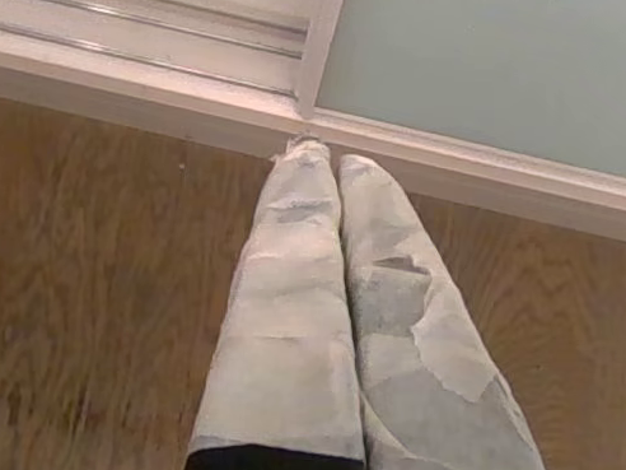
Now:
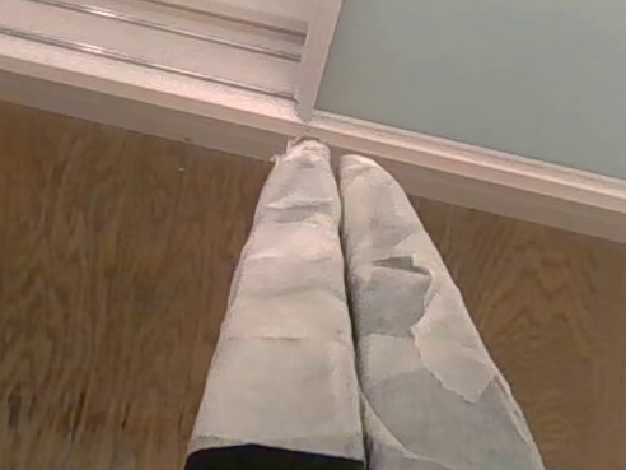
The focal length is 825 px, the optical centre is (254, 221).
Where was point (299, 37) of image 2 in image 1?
[300, 34]
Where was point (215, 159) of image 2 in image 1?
[216, 157]
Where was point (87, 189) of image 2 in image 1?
[87, 186]
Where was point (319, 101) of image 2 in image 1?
[320, 98]
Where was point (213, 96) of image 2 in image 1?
[213, 93]
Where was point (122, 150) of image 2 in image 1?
[122, 148]
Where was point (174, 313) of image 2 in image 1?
[175, 312]
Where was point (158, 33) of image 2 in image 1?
[158, 30]
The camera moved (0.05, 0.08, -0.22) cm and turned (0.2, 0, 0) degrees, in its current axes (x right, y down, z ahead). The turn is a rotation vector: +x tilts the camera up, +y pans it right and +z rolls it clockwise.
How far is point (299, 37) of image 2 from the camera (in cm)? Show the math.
Same point in image 1: (300, 34)
Lens distortion: small
Without the rotation = (300, 34) rotated by (-0.2, 0, 0) degrees = (300, 37)
Shift in x = 300 - 299 = 1 px, too small to triangulate
Depth by eye ≈ 72.6 cm
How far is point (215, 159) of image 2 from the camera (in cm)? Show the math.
Same point in image 1: (216, 157)
Lens distortion: small
Without the rotation = (216, 157) rotated by (-0.2, 0, 0) degrees = (216, 160)
Shift in x = 216 - 215 = 1 px, too small to triangulate
Depth by eye ≈ 74.6 cm
